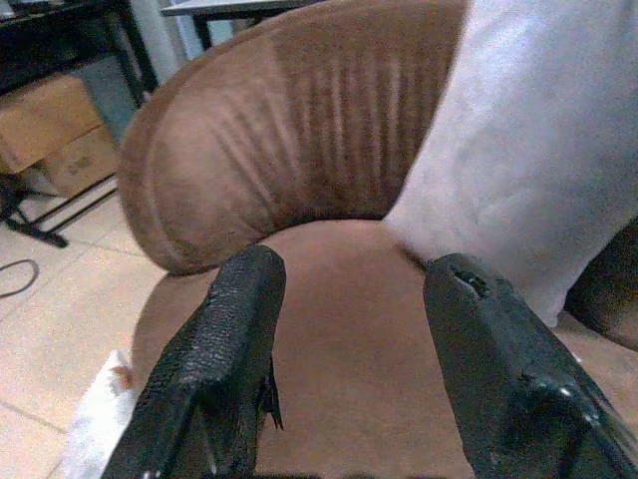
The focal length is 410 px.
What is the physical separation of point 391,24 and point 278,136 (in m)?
0.258

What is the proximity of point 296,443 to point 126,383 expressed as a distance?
0.306m

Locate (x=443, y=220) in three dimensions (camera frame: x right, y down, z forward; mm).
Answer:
(141, -24, 473)

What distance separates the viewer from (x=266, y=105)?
0.694 metres

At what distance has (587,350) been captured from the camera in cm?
49.6

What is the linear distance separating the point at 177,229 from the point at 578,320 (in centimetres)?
60.2

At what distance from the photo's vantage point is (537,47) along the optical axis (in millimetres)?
337

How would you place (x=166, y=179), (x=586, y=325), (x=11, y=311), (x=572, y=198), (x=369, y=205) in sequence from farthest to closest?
(x=11, y=311)
(x=369, y=205)
(x=166, y=179)
(x=586, y=325)
(x=572, y=198)

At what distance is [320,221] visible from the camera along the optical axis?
795mm

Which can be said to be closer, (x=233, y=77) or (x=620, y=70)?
(x=620, y=70)

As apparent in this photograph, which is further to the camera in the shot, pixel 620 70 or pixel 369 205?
pixel 369 205

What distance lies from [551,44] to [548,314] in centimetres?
31.7

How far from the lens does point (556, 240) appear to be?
1.316 ft

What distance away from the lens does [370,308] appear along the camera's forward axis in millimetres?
574

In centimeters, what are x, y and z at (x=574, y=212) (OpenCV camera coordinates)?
(23.6, -2.7, 37.5)

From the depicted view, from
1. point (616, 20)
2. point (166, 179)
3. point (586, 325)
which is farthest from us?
point (166, 179)

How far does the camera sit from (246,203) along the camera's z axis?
2.373 feet

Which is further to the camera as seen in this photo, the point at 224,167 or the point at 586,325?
the point at 224,167

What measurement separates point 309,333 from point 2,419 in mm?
916

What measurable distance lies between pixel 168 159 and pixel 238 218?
155 mm

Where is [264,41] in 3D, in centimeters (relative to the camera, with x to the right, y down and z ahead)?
(-10.0, -34.4, 69.4)

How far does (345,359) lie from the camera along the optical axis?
20.07 inches

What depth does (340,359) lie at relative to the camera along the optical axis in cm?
51.1
